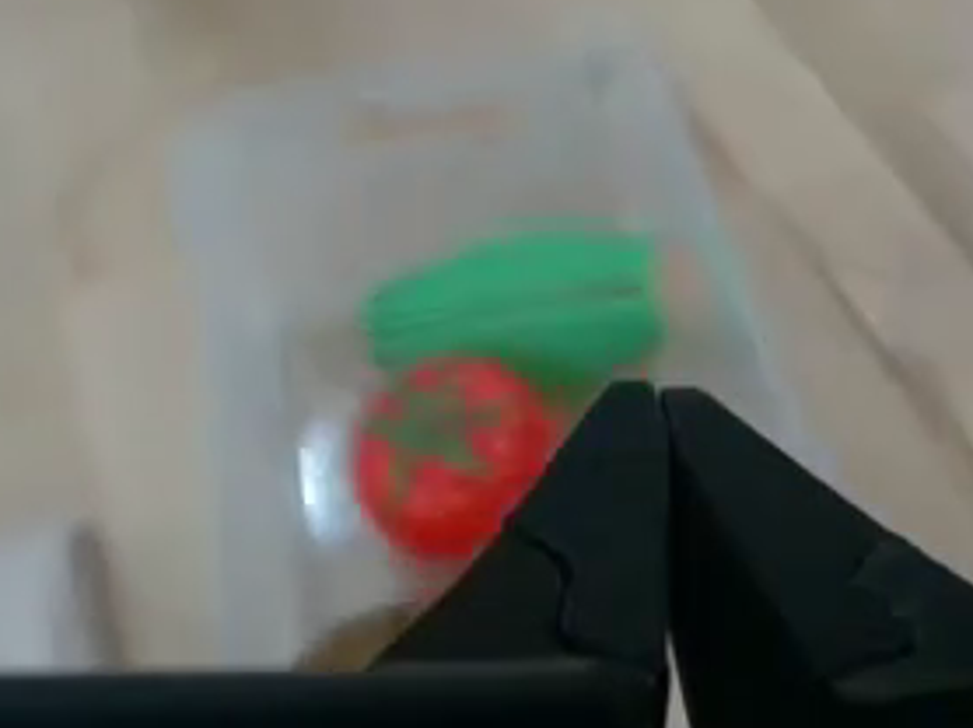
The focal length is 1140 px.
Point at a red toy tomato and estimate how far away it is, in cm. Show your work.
Pixel: (460, 428)
Endpoints: (375, 525), (521, 379)
Apparent span = √((521 − 375)² + (525 − 379)²) = 206 px
Physical span ≈ 5.3 cm
Depth = focal length × physical span ÷ apparent span = 1140 × 5.3 ÷ 206 = 29.3 cm
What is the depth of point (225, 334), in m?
0.368
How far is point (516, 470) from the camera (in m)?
0.289
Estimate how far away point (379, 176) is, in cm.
40.6
